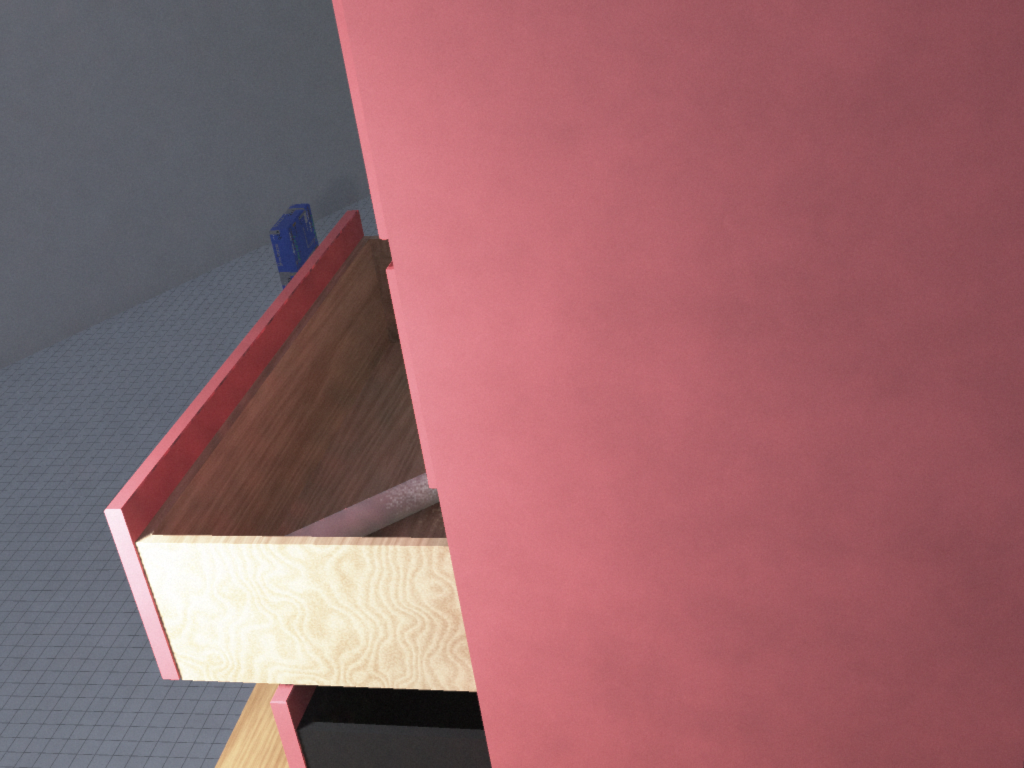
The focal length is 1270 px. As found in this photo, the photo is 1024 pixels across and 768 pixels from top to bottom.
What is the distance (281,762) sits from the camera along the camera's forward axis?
1002 millimetres

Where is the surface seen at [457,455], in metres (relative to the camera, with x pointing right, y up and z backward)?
(-0.029, -0.039, -0.685)

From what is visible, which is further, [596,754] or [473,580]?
[596,754]

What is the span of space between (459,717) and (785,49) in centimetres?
62.8

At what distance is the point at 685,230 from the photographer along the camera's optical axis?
595 millimetres

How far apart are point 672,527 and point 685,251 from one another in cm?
16.1

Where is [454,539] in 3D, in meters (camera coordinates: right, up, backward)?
(-0.032, -0.088, -0.715)

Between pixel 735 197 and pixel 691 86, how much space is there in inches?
2.19

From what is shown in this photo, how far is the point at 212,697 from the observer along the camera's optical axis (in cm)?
246.1

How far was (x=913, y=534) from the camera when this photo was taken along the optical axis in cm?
65.3

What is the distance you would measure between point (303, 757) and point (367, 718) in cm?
10.3

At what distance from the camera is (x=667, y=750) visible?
0.763m

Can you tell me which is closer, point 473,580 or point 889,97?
point 889,97

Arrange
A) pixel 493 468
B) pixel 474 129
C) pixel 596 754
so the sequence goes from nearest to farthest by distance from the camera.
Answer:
pixel 474 129, pixel 493 468, pixel 596 754

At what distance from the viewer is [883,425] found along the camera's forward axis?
625 millimetres

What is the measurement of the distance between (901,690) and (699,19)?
1.274 feet

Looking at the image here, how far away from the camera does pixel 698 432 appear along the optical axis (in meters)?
0.648

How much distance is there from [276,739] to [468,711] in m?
0.160

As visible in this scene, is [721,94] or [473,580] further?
[473,580]

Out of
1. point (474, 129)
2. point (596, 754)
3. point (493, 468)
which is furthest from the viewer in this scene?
point (596, 754)

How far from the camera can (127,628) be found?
8.825ft

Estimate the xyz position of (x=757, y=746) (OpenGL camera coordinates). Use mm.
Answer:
(145, -213, -747)

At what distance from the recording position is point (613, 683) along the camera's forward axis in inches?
29.33
